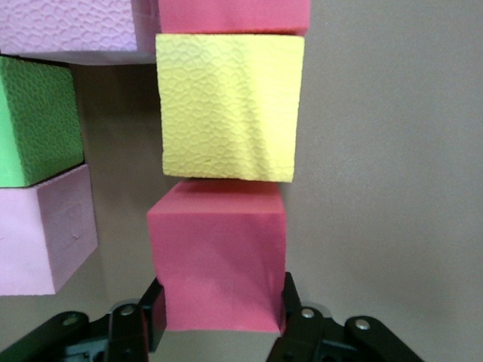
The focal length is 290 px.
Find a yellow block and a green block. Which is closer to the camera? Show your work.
Yellow block: at (226, 105), depth ≈ 12.3 cm
Green block: at (37, 120), depth ≈ 15.1 cm
Compare the depths: 12.3 < 15.1
Answer: yellow block
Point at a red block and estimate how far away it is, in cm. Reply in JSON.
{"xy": [219, 257], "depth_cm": 12.9}
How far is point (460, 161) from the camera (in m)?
0.18
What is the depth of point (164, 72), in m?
0.12
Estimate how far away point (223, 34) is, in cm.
11.7
